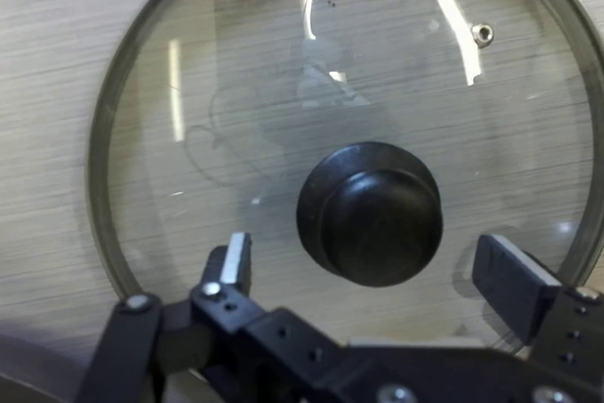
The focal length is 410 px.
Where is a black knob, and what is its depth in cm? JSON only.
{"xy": [369, 214], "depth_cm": 14.7}
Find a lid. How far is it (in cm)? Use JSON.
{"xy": [252, 84], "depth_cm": 19.0}
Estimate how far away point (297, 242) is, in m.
0.210
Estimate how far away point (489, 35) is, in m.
0.186
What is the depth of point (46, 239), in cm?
20.7
